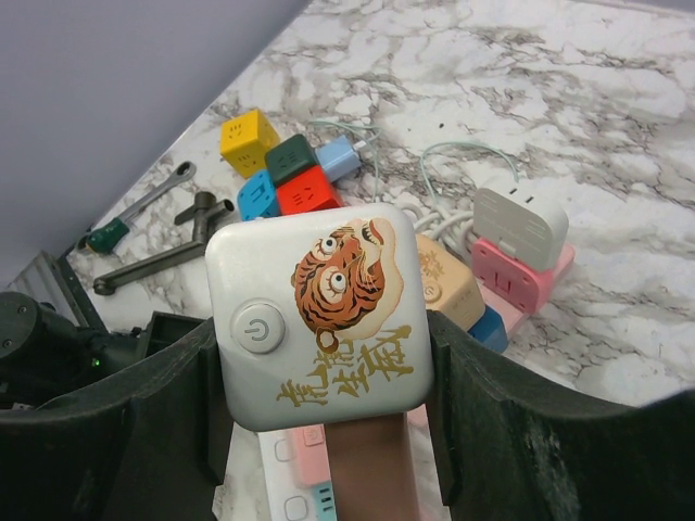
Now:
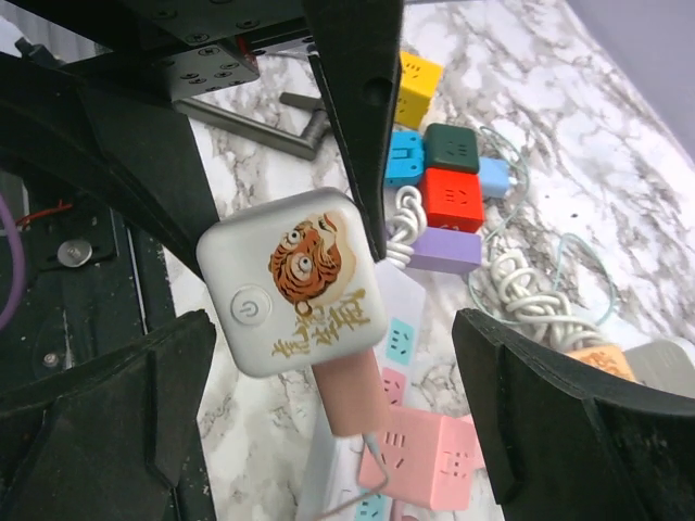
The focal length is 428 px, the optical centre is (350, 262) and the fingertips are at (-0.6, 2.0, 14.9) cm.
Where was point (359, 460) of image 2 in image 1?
[292, 468]
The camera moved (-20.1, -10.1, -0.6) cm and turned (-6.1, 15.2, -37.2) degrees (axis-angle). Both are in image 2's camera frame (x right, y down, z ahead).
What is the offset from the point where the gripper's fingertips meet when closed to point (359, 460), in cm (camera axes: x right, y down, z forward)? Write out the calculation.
Same point in image 1: (292, 468)
Lens distortion: small
With the camera's turn undone = (292, 468) rotated by (6.1, -15.2, 37.2) degrees = (71, 318)
Parallax in x = 71 - 359 = -288 px
Pixels from centre = 71 - 350 = -279 px
Depth = (focal length * move right - pixels from centre * move ahead) / parallax = (428 * (-20.1) - (-279) * (-0.6)) / (-288) = (-8602.8 - 167.4) / (-288) = -8770.2 / (-288) = 30.5 cm
Right of the camera = (x - centre x) * depth / focal length = (359 - 350) * 30.5 / 428 = 0.6 cm
Down from the camera = (y - centre y) * depth / focal length = (460 - 262) * 30.5 / 428 = 14.1 cm
Offset = (right, down, depth) - fingertips = (0.6, 14.1, 30.5) - (-0.6, 2.0, 14.9) = (1.2, 12.1, 15.6) cm
Between the fingers? no
